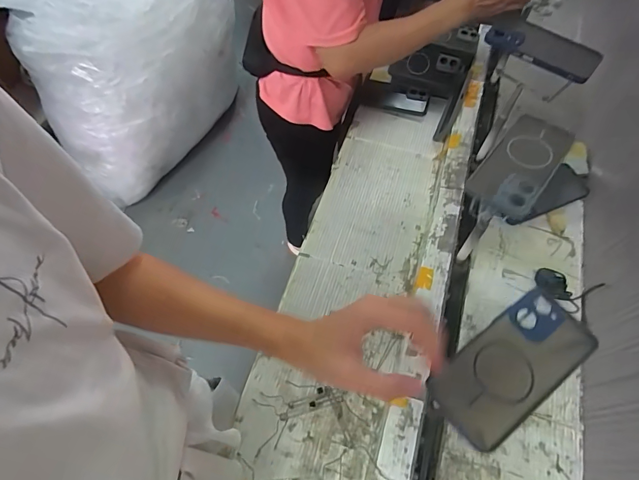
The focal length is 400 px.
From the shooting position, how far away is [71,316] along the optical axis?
0.882 ft

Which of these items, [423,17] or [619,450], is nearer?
[619,450]

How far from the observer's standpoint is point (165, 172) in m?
2.09

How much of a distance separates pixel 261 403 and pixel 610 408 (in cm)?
51.4

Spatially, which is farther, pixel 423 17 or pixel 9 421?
pixel 423 17

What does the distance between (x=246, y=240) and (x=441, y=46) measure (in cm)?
115.6

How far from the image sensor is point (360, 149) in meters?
0.97

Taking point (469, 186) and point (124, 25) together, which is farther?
point (124, 25)

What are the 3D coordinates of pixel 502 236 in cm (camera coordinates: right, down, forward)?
(34.2, -0.6, 74.3)

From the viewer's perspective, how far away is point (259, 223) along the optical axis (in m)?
1.87

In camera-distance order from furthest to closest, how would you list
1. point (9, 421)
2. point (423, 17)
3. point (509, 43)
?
1. point (423, 17)
2. point (509, 43)
3. point (9, 421)

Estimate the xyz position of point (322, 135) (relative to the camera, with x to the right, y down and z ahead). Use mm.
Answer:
(8, -316, 1206)

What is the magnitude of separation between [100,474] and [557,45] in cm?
77.9

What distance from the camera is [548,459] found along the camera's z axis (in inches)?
22.54

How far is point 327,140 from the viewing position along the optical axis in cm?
120.4

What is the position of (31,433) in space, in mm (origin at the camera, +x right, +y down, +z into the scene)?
(-161, 108, 222)

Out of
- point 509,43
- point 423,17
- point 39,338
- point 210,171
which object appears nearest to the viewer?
point 39,338

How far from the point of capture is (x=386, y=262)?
0.81 metres

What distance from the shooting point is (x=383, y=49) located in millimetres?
720

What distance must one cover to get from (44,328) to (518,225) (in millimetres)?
747

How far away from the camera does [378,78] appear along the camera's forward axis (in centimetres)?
108.6

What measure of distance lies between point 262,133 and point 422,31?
4.663 feet

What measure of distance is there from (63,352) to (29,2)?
1703 mm
